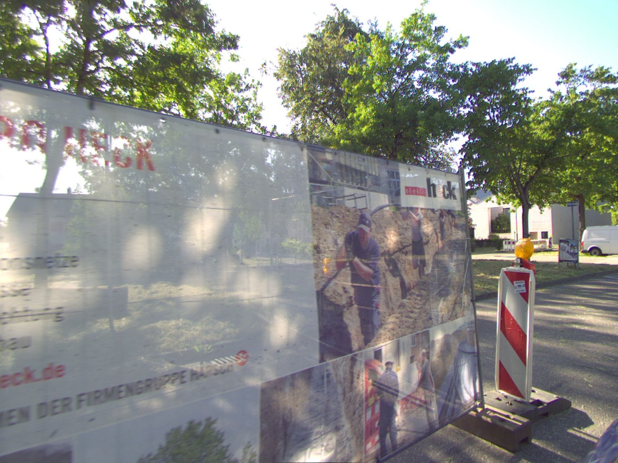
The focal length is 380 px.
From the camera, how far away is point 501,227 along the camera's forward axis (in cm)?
6316

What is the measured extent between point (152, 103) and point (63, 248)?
0.56 meters

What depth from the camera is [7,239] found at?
3.76ft

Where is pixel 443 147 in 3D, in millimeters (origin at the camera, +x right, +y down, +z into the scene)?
(9310, -5580, 26118)

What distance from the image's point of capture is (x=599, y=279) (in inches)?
473

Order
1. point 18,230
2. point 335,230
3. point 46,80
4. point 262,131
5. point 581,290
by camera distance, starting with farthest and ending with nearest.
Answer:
point 581,290 > point 335,230 > point 262,131 > point 46,80 > point 18,230

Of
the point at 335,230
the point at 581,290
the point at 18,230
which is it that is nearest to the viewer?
the point at 18,230

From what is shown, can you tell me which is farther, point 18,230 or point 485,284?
point 485,284

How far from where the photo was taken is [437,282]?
34.8 ft

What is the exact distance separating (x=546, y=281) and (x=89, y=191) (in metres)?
13.0

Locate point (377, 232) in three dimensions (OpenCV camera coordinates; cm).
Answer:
(39, 0, 216)

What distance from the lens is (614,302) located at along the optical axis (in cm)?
792

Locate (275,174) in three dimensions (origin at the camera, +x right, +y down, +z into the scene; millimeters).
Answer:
(-163, -268, 1862)

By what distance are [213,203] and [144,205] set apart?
0.85ft

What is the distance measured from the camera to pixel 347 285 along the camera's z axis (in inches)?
301

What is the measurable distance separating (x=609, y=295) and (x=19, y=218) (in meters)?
11.1

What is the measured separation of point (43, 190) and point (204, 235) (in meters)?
0.51

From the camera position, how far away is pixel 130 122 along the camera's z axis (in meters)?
1.32

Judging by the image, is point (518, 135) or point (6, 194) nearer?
point (6, 194)

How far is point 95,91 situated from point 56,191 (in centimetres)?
36

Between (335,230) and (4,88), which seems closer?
(4,88)

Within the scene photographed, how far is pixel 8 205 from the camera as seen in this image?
3.85 ft

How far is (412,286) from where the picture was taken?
10.4 m
